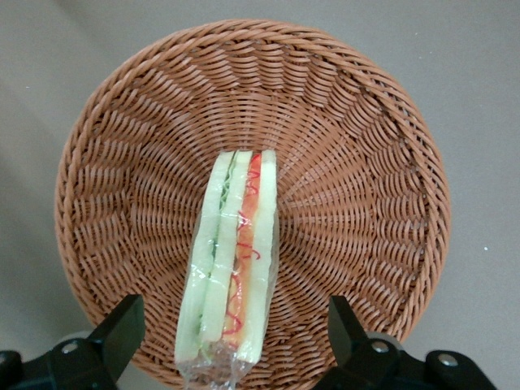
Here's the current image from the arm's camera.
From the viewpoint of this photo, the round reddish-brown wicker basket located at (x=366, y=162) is 26.4 centimeters away.
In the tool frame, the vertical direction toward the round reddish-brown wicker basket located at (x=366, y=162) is up.
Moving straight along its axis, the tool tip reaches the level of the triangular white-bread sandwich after 2.8 centimeters.
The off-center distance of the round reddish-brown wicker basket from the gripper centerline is 10.0 centimeters right.
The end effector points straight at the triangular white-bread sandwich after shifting 0.5 centimeters left and 0.6 centimeters up.
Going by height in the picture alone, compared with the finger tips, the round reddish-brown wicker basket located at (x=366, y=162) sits higher.
